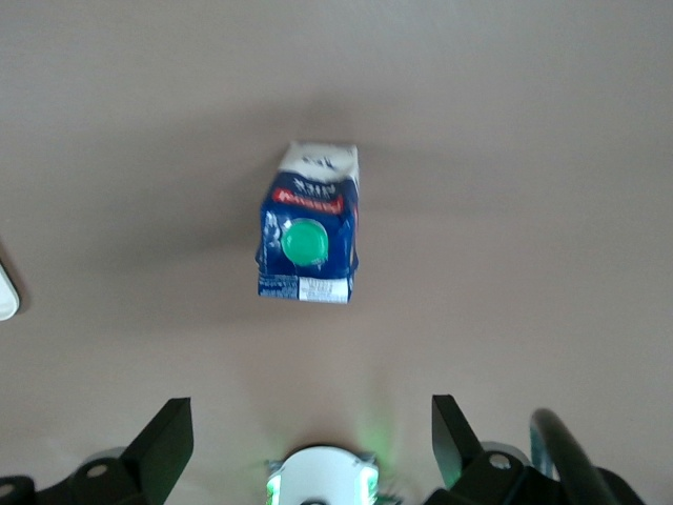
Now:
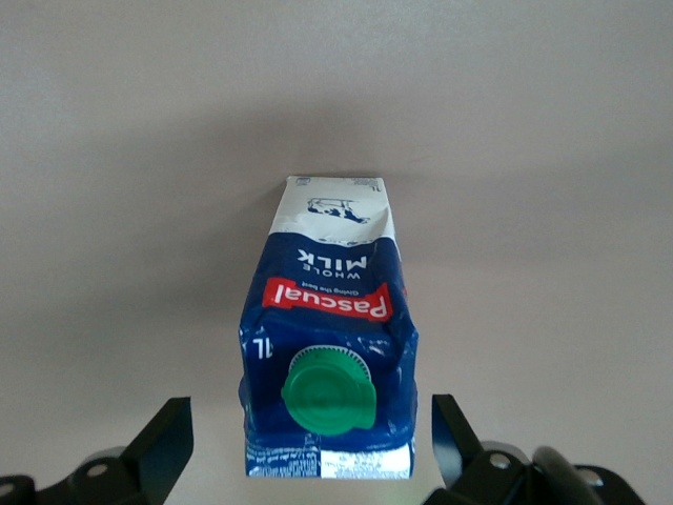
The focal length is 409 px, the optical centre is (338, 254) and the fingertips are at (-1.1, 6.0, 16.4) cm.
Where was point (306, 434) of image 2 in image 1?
[292, 270]
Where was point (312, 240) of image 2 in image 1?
[303, 175]
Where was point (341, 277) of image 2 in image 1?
[318, 193]
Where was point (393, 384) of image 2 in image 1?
[339, 241]
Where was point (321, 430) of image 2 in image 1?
[300, 262]
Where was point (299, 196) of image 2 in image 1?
[297, 151]
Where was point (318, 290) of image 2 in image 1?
[303, 197]
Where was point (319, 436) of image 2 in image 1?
[299, 268]
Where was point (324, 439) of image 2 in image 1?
[301, 270]
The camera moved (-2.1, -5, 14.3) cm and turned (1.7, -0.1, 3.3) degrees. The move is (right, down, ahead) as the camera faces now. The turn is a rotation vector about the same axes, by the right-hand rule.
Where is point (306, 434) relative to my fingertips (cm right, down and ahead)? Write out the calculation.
Same point in image 1: (292, 270)
Lens distortion: small
With the camera's turn undone = (292, 270) rotated by (-1.7, 0.1, -3.3) degrees = (294, 285)
Parallax in y = 285 − 434 = -149 px
Pixels from centre = 285 − 254 = 31 px
Depth = (focal length × move down − pixels from centre × move ahead) ÷ parallax = (409 × (-5) − 31 × 14.3) ÷ (-149) = (-2045 − 443.3) ÷ (-149) = -2488.3 ÷ (-149) = 16.7 cm
Right of the camera = (x − centre x) × depth ÷ focal length = (306 − 338) × 16.7 ÷ 409 = -1.3 cm
Down from the camera = (y − centre y) × depth ÷ focal length = (434 − 254) × 16.7 ÷ 409 = 7.3 cm
Offset = (right, down, depth) − fingertips = (-1.3, 7.3, 16.7) − (-1.1, 6.0, 16.4) = (-0.2, 1.3, 0.3) cm
Between the fingers? maybe
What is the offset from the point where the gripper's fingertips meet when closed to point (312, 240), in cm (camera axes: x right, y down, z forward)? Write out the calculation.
Same point in image 1: (303, 175)
Lens distortion: small
With the camera's turn undone = (303, 175) rotated by (-1.7, 0.1, -3.3) degrees = (300, 190)
Parallax in y = 190 − 240 = -50 px
Pixels from centre = 190 − 254 = -64 px
Depth = (focal length × move down − pixels from centre × move ahead) ÷ parallax = (409 × (-5) − (-64) × 14.3) ÷ (-50) = (-2045 − (-915.2)) ÷ (-50) = -1129.8 ÷ (-50) = 22.6 cm
Right of the camera = (x − centre x) × depth ÷ focal length = (312 − 338) × 22.6 ÷ 409 = -1.4 cm
Down from the camera = (y − centre y) × depth ÷ focal length = (240 − 254) × 22.6 ÷ 409 = -0.8 cm
Offset = (right, down, depth) − fingertips = (-1.4, -0.8, 22.6) − (-1.1, 6.0, 16.4) = (-0.3, -6.8, 6.2) cm
Between the fingers? no
